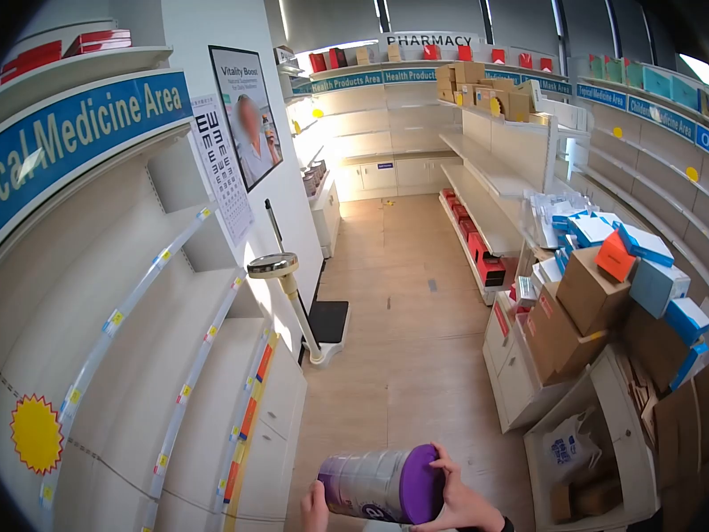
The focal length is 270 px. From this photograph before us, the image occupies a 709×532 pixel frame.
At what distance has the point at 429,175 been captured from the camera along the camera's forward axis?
12.080 feet

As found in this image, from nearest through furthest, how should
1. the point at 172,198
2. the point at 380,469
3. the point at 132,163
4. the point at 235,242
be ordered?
1. the point at 380,469
2. the point at 132,163
3. the point at 172,198
4. the point at 235,242

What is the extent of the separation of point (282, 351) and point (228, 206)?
28.74 inches

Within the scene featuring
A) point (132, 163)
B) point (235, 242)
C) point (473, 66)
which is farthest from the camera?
point (473, 66)

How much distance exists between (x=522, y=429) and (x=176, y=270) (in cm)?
197.6

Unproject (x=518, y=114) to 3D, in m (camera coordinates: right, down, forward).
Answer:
(0.875, -0.821, 1.101)

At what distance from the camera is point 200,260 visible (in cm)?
105.7

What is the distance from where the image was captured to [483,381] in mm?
1566

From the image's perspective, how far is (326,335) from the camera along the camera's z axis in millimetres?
1760

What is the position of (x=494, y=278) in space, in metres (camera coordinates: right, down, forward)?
(1.037, 0.089, 1.827)

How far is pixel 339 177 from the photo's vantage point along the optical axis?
11.300 feet

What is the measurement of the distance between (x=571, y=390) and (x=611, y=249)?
0.659 m

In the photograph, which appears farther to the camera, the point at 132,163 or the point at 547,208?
the point at 547,208

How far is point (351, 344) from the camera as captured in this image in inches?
71.99

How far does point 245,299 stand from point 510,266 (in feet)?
6.306

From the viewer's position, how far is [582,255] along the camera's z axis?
592mm

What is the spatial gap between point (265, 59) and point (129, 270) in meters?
1.677

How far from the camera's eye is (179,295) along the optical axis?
89.7 cm

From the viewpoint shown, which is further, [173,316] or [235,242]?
[235,242]

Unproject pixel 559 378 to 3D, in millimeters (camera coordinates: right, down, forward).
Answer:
(737, 403, 712)

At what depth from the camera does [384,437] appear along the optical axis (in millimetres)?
1237

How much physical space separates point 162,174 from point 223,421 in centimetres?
94.9
